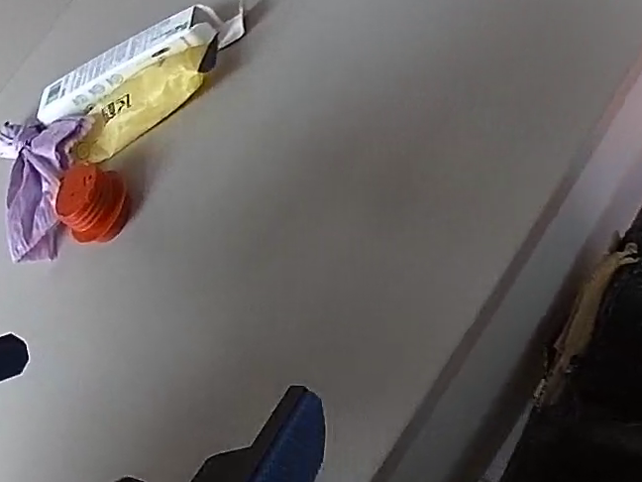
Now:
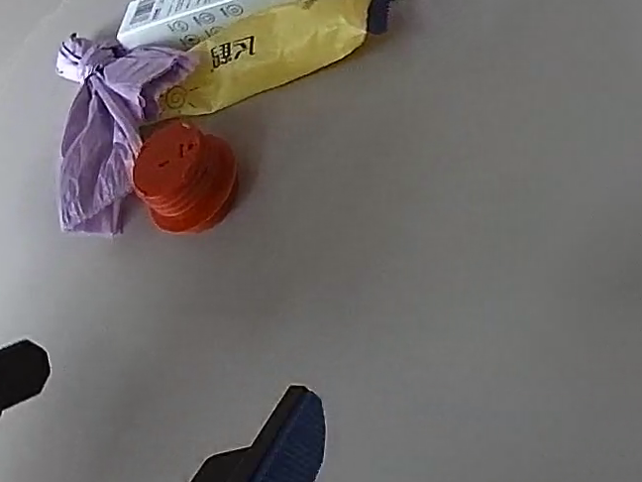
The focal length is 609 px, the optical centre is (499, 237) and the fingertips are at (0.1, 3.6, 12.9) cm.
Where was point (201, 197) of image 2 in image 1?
[102, 213]
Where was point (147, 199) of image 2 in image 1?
[66, 221]
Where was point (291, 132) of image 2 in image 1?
[163, 157]
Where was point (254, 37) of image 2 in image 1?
[129, 95]
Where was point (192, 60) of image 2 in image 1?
[89, 120]
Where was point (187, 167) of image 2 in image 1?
[88, 191]
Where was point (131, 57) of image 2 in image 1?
[48, 129]
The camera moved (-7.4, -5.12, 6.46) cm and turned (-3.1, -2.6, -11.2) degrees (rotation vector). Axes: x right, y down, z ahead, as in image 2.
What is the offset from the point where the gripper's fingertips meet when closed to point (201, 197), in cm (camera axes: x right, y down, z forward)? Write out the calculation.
Same point in image 1: (102, 213)
Lens distortion: too large to triangulate
Estimated depth ≈ 21.2 cm
Right of the camera ≈ -11.3 cm
Down from the camera ≈ -1.5 cm
Offset = (right, down, depth) − fingertips = (-11.3, -1.5, 21.2) − (0.1, 3.6, 12.9) = (-11.4, -5.1, 8.3) cm
Between the fingers? no
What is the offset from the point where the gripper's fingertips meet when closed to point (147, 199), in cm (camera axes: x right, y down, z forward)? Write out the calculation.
Same point in image 1: (66, 221)
Lens distortion: too large to triangulate
Estimated depth ≈ 20.3 cm
Right of the camera ≈ -13.4 cm
Down from the camera ≈ -1.4 cm
Offset = (right, down, depth) − fingertips = (-13.4, -1.4, 20.3) − (0.1, 3.6, 12.9) = (-13.5, -5.0, 7.4) cm
Between the fingers? no
